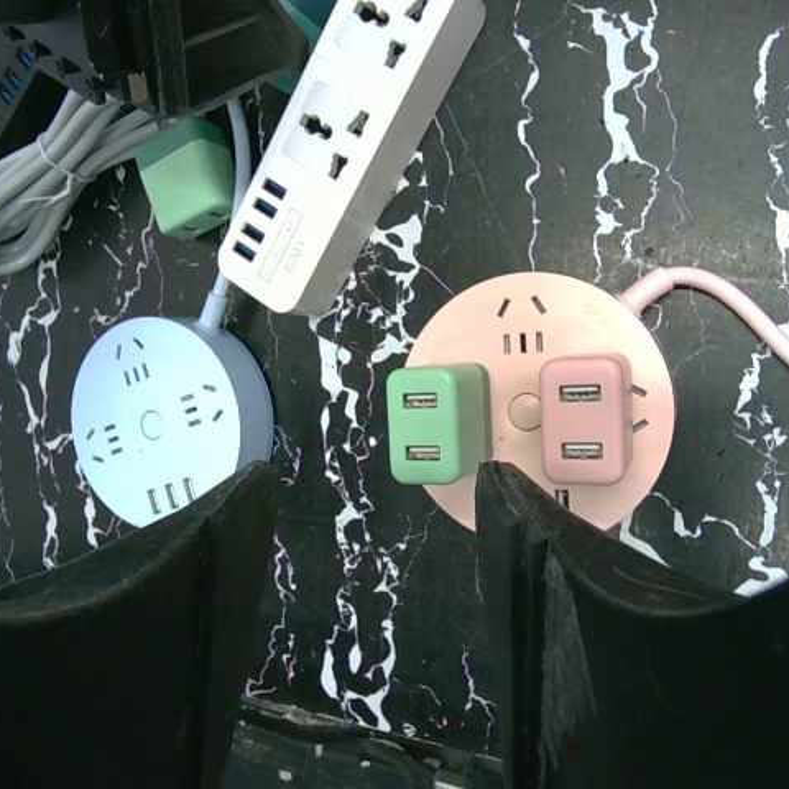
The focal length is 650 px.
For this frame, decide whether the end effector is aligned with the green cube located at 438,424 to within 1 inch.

No.

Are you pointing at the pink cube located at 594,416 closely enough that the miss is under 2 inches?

No.

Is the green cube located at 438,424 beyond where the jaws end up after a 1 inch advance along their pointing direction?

Yes.

